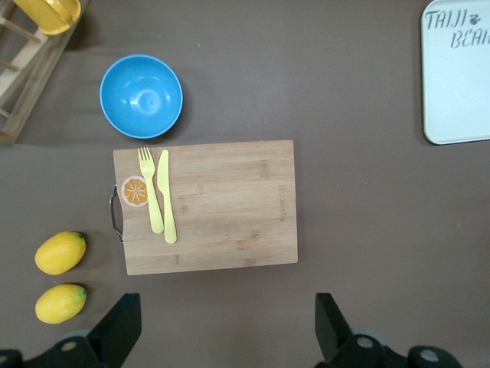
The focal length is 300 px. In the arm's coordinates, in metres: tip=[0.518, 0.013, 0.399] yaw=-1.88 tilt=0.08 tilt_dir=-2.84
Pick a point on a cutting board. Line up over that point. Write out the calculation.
Cutting board: pixel (233, 191)
Going straight down, the gripper lands at: (232, 188)
Gap right in the image ≈ 0.003 m
Gap up in the image ≈ -0.005 m
Image right, in the arm's axes = (cos(yaw), sin(yaw)) = (cos(-1.88), sin(-1.88)) = (-0.304, -0.953)
Image up, in the arm's axes = (-sin(yaw), cos(yaw)) = (0.953, -0.304)
Move = gap right * image right + gap up * image up = 0.003 * (-0.304, -0.953) + (-0.005) * (0.953, -0.304) = (-0.006, -0.001) m
New position = tip + move = (0.518, 0.013) + (-0.006, -0.001) = (0.512, 0.012) m
Length of the move = sqrt((-0.006)^2 + (-0.001)^2) = 0.006 m
Already lined up (within 0.02 m)? 0.006 < 0.02, so yes
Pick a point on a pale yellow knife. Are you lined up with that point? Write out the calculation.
Pale yellow knife: pixel (162, 175)
Going straight down, the gripper lands at: (232, 188)
Gap right in the image ≈ -0.126 m
Gap up in the image ≈ 0.027 m
Image right, in the arm's axes = (cos(yaw), sin(yaw)) = (cos(-1.88), sin(-1.88)) = (-0.304, -0.953)
Image up, in the arm's axes = (-sin(yaw), cos(yaw)) = (0.953, -0.304)
Move = gap right * image right + gap up * image up = -0.126 * (-0.304, -0.953) + 0.027 * (0.953, -0.304) = (0.064, 0.112) m
New position = tip + move = (0.518, 0.013) + (0.064, 0.112) = (0.582, 0.125) m
Length of the move = sqrt(0.064^2 + 0.112^2) = 0.129 m
Lined up (within 0.02 m)? 0.129 >= 0.02, so no
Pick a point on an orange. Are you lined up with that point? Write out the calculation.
Orange: pixel (133, 188)
Going straight down, the gripper lands at: (232, 188)
Gap right in the image ≈ -0.179 m
Gap up in the image ≈ 0.006 m
Image right, in the arm's axes = (cos(yaw), sin(yaw)) = (cos(-1.88), sin(-1.88)) = (-0.304, -0.953)
Image up, in the arm's axes = (-sin(yaw), cos(yaw)) = (0.953, -0.304)
Move = gap right * image right + gap up * image up = -0.179 * (-0.304, -0.953) + 0.006 * (0.953, -0.304) = (0.060, 0.169) m
New position = tip + move = (0.518, 0.013) + (0.060, 0.169) = (0.578, 0.182) m
Length of the move = sqrt(0.060^2 + 0.169^2) = 0.179 m
Lined up (within 0.02 m)? 0.179 >= 0.02, so no
